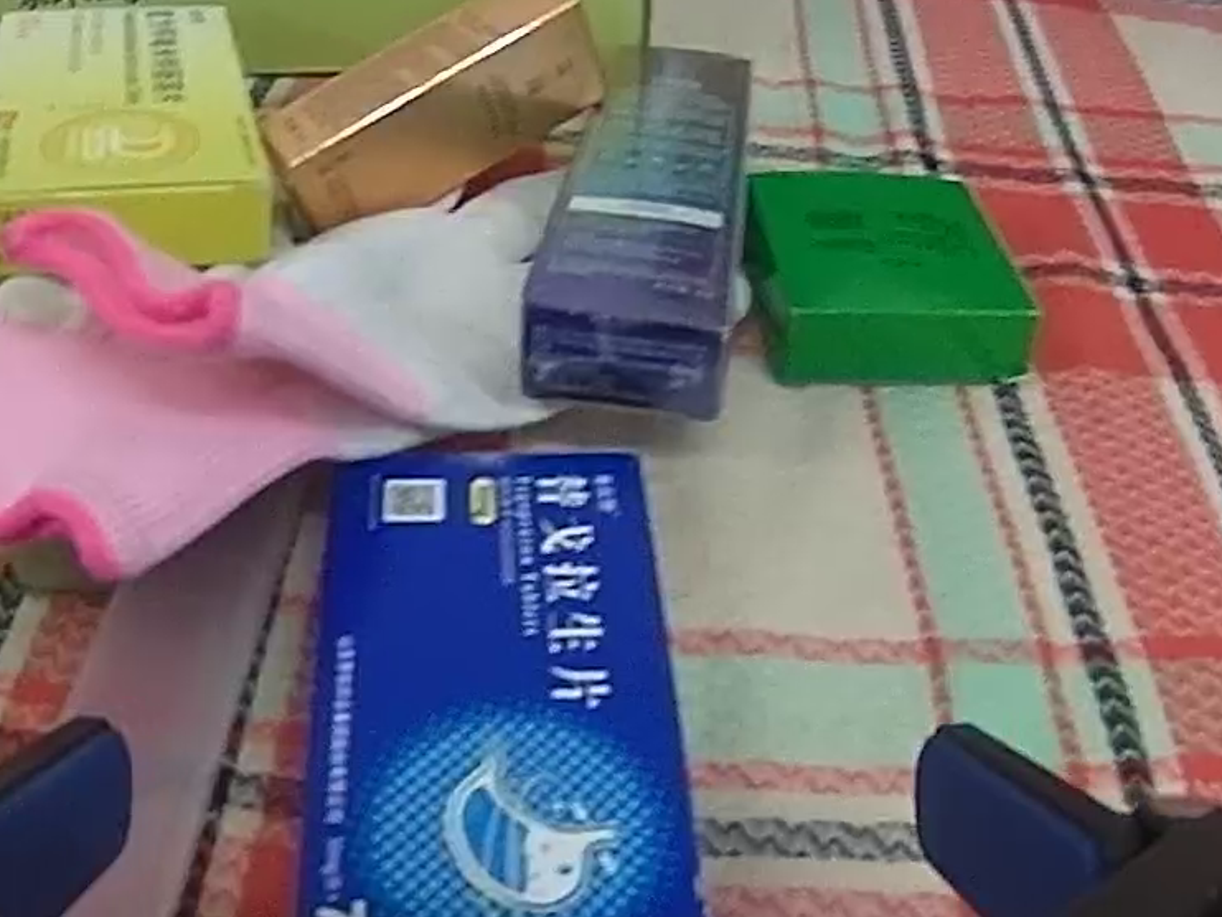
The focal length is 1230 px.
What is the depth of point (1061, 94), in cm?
37.2
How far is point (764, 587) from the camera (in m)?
0.225
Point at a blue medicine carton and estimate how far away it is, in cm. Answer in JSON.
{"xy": [500, 833], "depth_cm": 16.4}
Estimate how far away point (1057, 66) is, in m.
0.384
